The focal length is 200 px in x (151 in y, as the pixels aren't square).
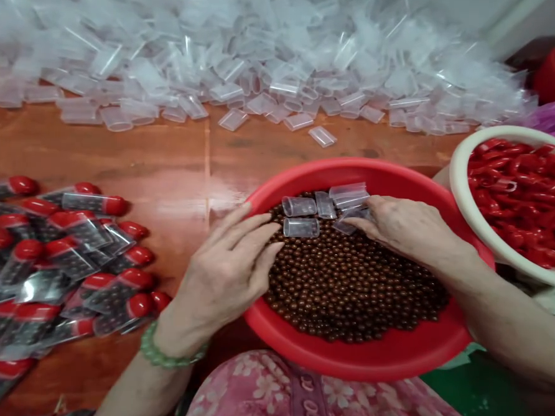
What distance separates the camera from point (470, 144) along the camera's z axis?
0.291 m

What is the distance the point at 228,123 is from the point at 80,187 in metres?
0.280

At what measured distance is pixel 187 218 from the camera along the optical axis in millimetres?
337

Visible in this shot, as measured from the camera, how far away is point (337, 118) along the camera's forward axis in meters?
0.441

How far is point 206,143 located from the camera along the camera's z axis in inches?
15.24

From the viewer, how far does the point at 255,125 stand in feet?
1.332

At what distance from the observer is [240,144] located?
39.1cm

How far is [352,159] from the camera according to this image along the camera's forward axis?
264 mm

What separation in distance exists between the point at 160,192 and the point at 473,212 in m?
0.462

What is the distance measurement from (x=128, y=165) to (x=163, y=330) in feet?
1.106

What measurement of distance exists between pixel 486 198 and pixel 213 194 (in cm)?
45.2

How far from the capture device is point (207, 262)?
0.155 meters

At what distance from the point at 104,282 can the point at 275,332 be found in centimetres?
24.7

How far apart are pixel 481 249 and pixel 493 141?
0.251 metres

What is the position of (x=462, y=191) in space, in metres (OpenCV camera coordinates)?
(0.247, -0.029, 0.258)

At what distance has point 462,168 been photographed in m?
0.272

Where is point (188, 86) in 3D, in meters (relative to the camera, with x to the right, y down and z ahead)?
(-0.165, -0.297, 0.390)

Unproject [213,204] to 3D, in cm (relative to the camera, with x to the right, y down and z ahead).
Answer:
(-10.8, -0.8, 34.6)
